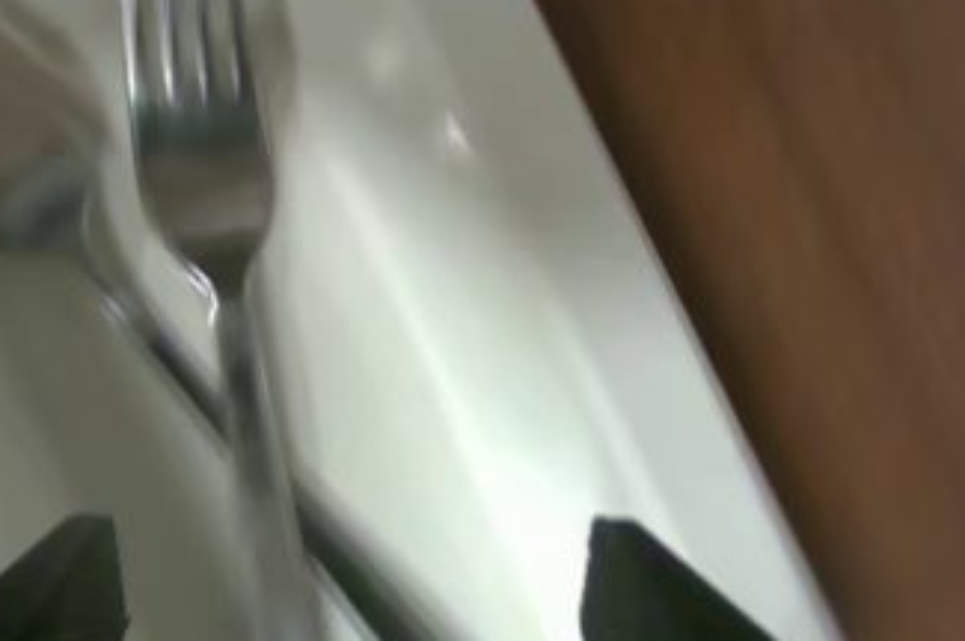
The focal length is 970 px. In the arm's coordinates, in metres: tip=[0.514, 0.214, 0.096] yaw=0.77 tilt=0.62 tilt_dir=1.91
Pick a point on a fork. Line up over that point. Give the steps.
Fork: pixel (203, 152)
Spot straight below the gripper: (203, 451)
Error right in the image ≈ -0.002 m
Error up in the image ≈ 0.058 m
Image right, in the arm's axes = (cos(yaw), sin(yaw)) = (cos(0.77), sin(0.77)) = (0.718, 0.696)
Image up, in the arm's axes = (-sin(yaw), cos(yaw)) = (-0.696, 0.718)
Move = error right · image right + error up · image up = -0.002 · (0.718, 0.696) + 0.058 · (-0.696, 0.718) = (-0.042, 0.040) m
Goal = tip + move = (0.514, 0.214) + (-0.042, 0.040) = (0.472, 0.254) m
Distance to move = √((-0.042)² + 0.040²) = 0.058 m
Lined up before moving (within 0.02 m)? 0.058 ≥ 0.02, so no
